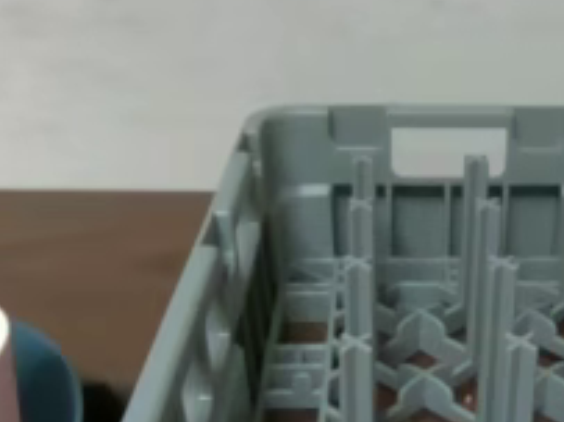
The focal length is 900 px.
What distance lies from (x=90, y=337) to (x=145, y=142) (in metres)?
0.188

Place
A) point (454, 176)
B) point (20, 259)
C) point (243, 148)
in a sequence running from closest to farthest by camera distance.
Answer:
point (243, 148)
point (454, 176)
point (20, 259)

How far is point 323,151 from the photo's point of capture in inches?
18.68

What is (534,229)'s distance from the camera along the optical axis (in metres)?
0.473

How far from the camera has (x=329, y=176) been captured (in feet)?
1.564

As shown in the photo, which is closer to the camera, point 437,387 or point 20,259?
point 437,387

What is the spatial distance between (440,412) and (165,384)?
0.530 feet

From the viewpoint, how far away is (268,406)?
38.9cm

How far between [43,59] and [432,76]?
0.800ft

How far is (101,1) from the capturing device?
1.950 feet

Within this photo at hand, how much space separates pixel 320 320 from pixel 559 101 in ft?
0.763

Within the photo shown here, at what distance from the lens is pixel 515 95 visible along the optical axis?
0.576 meters

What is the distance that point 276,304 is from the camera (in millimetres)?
452

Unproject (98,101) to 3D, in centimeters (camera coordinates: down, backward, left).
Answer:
(-6.8, -62.0, 11.3)

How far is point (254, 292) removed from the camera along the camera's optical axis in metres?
0.402

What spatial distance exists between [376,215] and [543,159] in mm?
92

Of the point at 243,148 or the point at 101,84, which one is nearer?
the point at 243,148

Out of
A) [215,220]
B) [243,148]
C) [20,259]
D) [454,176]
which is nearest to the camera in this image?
[215,220]

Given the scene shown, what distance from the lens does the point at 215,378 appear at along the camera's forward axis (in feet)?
1.024

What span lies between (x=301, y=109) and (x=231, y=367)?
6.85 inches

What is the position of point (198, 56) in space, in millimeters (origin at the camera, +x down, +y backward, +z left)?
(-95, -598, 48)

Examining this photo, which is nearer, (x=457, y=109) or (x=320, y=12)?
(x=457, y=109)

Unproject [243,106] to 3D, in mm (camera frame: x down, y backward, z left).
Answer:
(-66, -607, 22)
